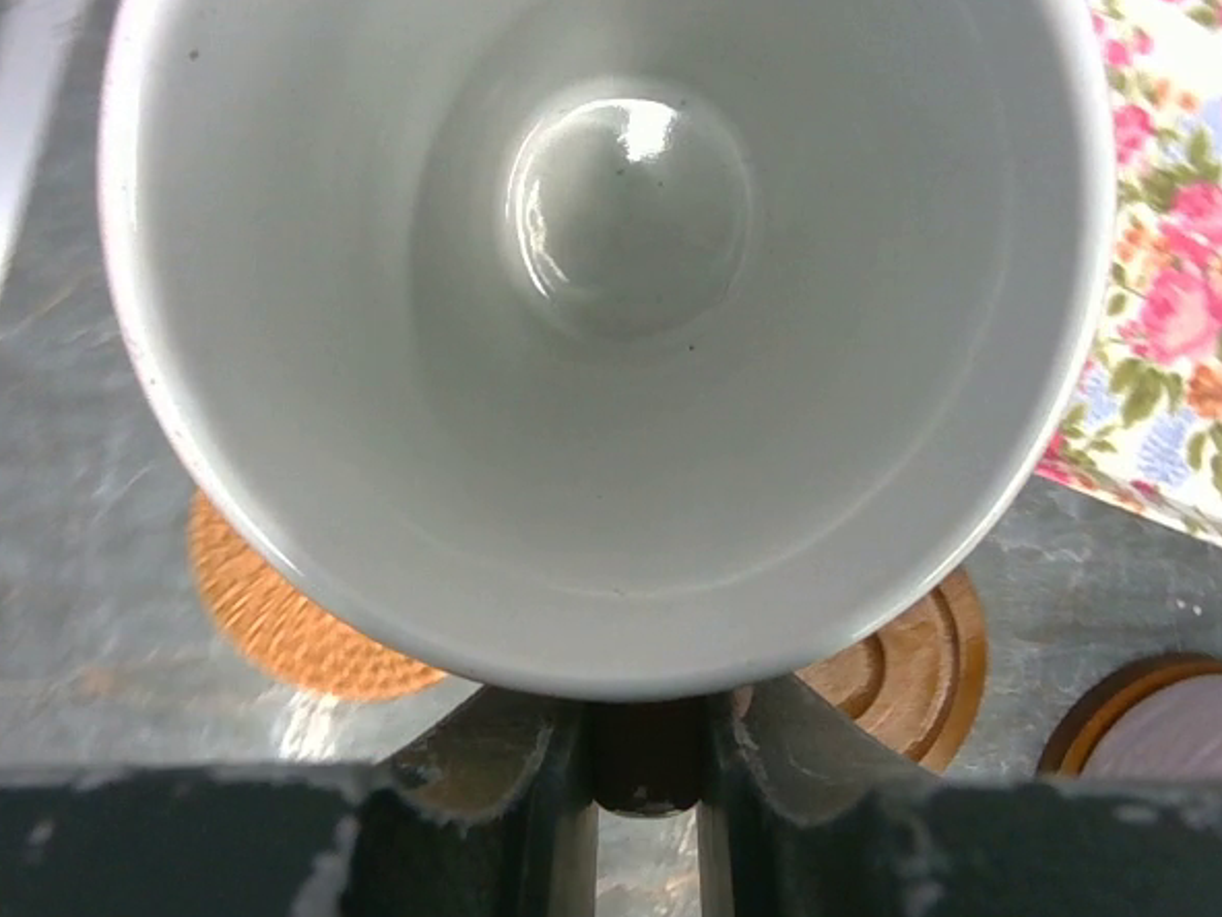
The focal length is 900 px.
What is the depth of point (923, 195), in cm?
8.8
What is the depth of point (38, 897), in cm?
3.1
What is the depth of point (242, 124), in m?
0.079
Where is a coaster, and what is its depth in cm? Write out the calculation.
Position in the image: (296, 641)
Edges: (190, 551), (389, 698)
Apparent size = √((389 − 190)² + (698 − 551)²) = 247 px
Actual size ≈ 7.2 cm
Depth = focal length × actual size / apparent size = 900 × 7.2 / 247 = 26.2 cm
